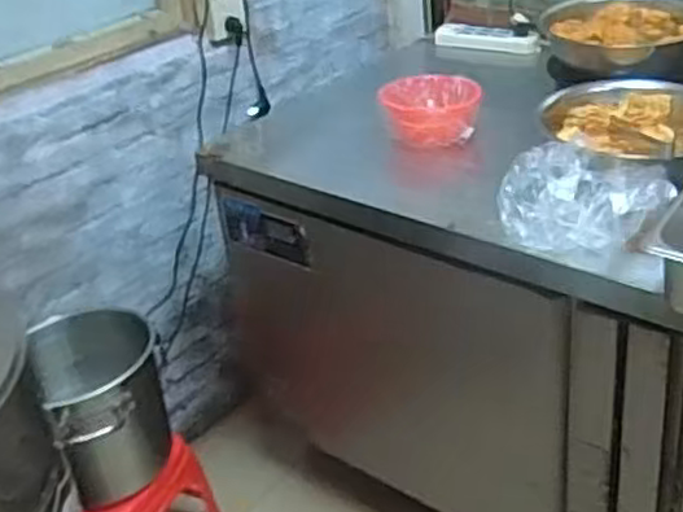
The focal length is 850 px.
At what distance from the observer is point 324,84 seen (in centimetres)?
205.6

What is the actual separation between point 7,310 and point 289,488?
958mm

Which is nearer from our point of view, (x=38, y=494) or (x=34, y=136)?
(x=38, y=494)

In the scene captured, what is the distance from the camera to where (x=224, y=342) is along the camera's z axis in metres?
2.022

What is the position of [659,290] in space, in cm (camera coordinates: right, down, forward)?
(39.8, 4.5, 103.8)

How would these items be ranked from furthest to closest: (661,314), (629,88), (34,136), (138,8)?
1. (138,8)
2. (34,136)
3. (629,88)
4. (661,314)

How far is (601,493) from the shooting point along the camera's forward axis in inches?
50.57

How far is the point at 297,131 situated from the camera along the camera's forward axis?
2.015 metres

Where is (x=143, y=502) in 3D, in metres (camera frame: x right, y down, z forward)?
(-0.326, 0.408, 1.523)

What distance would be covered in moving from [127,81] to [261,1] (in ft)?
1.254

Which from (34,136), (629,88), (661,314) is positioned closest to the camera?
(661,314)

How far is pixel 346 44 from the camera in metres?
2.095

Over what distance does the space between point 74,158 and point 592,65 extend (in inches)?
37.52

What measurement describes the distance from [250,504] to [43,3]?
1.064 metres

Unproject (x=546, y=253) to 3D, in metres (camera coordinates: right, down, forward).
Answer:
(0.275, -0.003, 1.122)

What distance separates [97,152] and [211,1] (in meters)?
0.410

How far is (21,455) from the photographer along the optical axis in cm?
105.1

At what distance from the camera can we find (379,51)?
7.124ft

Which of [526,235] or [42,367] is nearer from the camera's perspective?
[526,235]

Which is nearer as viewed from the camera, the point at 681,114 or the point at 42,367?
the point at 681,114

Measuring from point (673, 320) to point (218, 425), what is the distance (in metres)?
1.270

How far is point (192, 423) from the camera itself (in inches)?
79.62

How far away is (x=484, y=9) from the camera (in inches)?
77.76
